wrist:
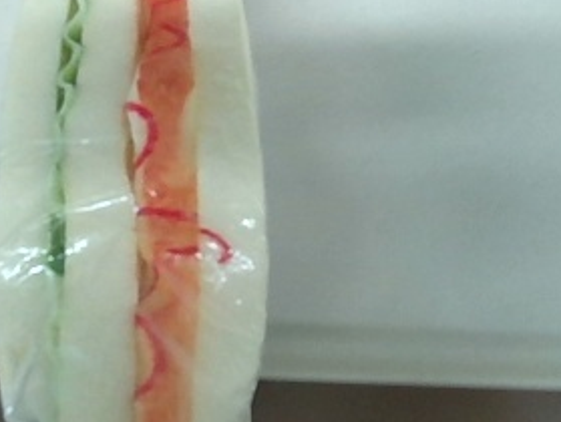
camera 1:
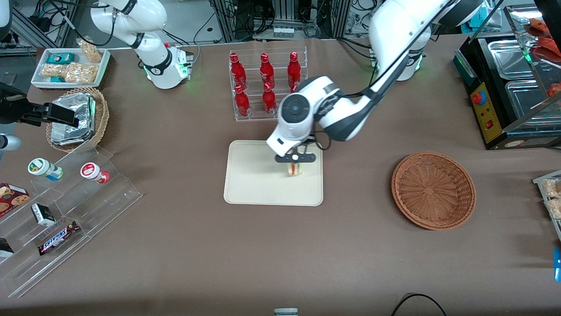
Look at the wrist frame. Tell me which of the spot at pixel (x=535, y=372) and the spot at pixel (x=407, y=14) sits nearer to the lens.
the spot at pixel (x=407, y=14)
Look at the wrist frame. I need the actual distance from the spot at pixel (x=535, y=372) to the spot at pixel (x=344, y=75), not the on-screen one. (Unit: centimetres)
14.7 cm
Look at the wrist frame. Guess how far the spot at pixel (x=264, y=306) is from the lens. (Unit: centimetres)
13.0 cm
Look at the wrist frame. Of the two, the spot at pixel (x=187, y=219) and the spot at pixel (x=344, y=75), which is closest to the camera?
the spot at pixel (x=187, y=219)
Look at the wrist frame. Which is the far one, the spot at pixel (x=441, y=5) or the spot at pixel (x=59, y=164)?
the spot at pixel (x=441, y=5)
